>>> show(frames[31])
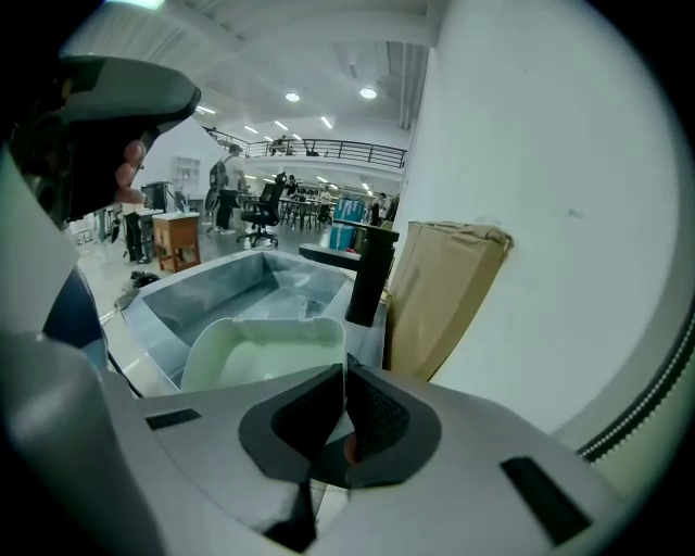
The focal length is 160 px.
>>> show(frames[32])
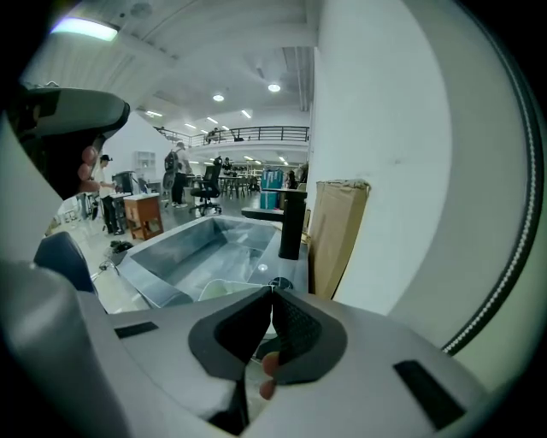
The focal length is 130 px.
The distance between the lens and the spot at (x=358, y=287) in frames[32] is 11.5 centimetres.
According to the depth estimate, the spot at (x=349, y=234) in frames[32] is 14.7 centimetres from the camera.
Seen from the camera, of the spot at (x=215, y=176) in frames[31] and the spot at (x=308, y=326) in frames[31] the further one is the spot at (x=215, y=176) in frames[31].
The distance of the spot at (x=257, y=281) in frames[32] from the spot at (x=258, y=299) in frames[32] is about 18.2 centimetres.
